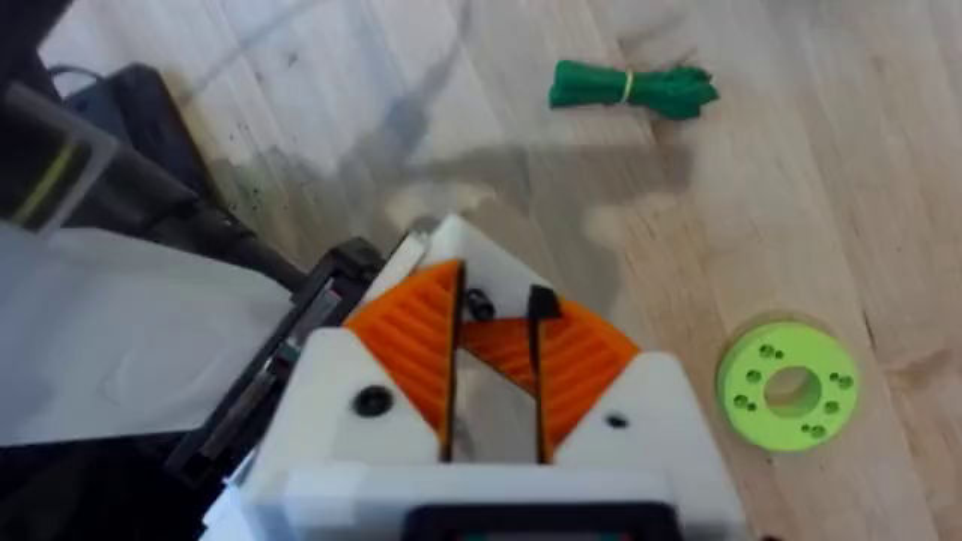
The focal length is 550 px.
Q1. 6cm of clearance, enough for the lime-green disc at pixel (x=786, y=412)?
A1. No.

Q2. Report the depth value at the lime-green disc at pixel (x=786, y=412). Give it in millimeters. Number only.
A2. 376

